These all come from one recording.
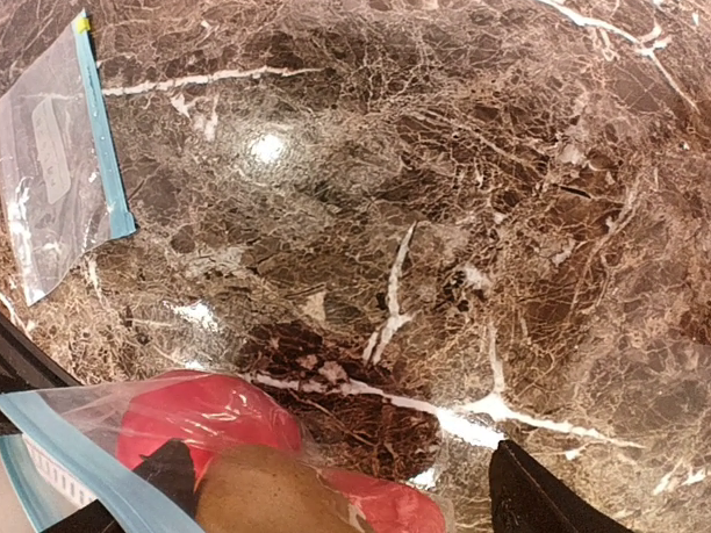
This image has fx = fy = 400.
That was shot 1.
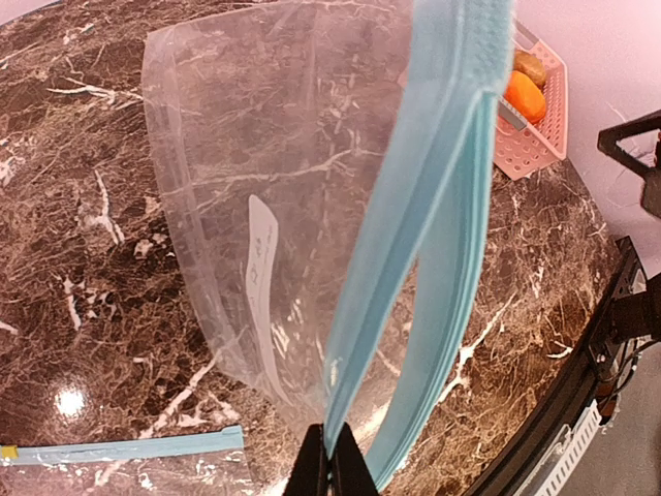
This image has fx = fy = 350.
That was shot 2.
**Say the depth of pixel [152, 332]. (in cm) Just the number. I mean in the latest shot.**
22.8

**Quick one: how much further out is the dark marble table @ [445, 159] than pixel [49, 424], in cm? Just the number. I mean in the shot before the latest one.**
10.7

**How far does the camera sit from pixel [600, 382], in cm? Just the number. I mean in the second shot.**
35.4

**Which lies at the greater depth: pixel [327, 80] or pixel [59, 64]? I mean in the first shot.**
pixel [59, 64]

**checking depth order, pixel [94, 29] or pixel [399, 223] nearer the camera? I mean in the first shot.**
pixel [399, 223]

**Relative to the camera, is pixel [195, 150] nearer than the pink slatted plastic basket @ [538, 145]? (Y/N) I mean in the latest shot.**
Y

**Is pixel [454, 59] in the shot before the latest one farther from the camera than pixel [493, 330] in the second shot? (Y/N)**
N

